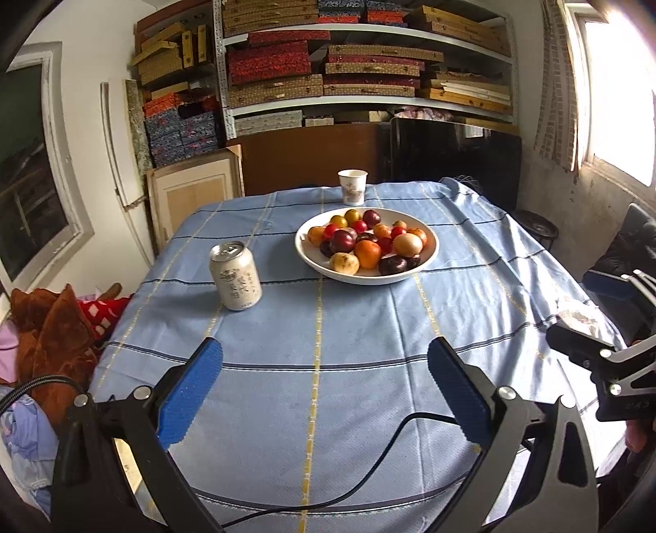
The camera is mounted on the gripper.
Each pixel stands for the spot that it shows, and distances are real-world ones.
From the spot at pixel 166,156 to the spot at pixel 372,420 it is 180.0 cm.
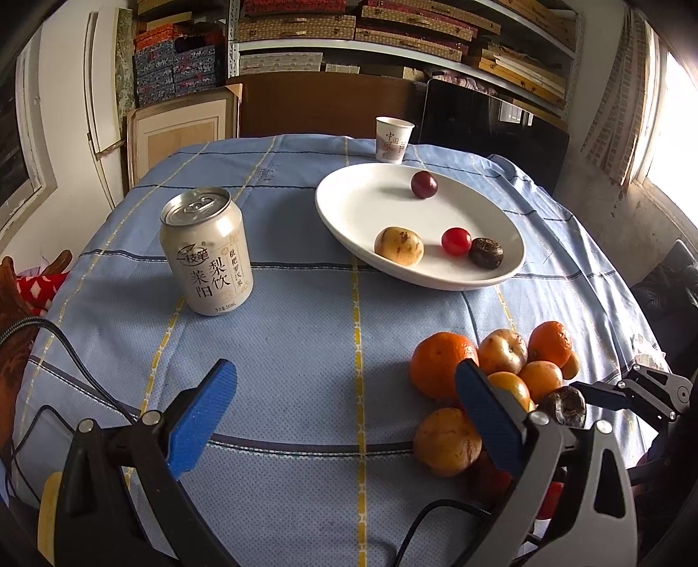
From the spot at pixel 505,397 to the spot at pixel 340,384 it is 12.3 cm.
